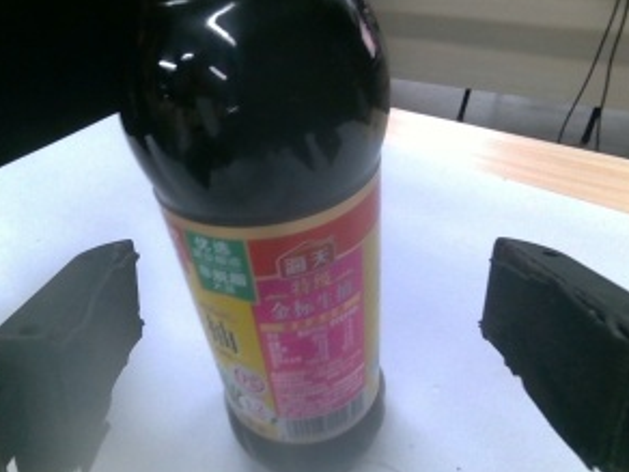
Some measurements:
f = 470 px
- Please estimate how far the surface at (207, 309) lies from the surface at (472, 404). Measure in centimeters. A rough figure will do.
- 13 cm
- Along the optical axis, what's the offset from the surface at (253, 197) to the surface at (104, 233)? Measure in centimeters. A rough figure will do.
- 23 cm
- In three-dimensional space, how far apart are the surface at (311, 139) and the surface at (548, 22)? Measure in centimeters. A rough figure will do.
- 134 cm
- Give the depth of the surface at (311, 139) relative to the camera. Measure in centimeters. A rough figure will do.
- 9 cm
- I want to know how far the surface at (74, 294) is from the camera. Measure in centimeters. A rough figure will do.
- 7 cm
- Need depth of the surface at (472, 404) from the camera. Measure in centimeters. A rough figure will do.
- 21 cm
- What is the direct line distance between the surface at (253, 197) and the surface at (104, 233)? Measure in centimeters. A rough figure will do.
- 27 cm
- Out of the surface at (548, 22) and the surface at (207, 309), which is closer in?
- The surface at (207, 309)
